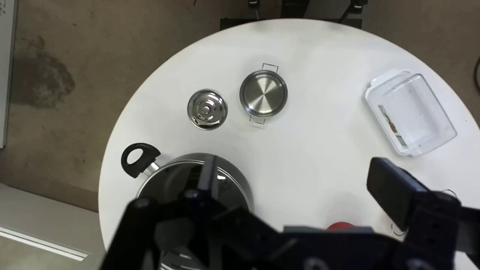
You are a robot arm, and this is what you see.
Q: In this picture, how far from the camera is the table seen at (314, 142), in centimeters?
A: 62.3 cm
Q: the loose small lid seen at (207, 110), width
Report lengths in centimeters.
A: 9.2 cm
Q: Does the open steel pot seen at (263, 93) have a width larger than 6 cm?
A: yes
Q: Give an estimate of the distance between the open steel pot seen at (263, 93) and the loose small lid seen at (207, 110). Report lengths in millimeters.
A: 136 mm
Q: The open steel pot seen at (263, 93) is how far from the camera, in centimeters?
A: 60.2 cm
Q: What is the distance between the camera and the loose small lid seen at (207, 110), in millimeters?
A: 639 mm
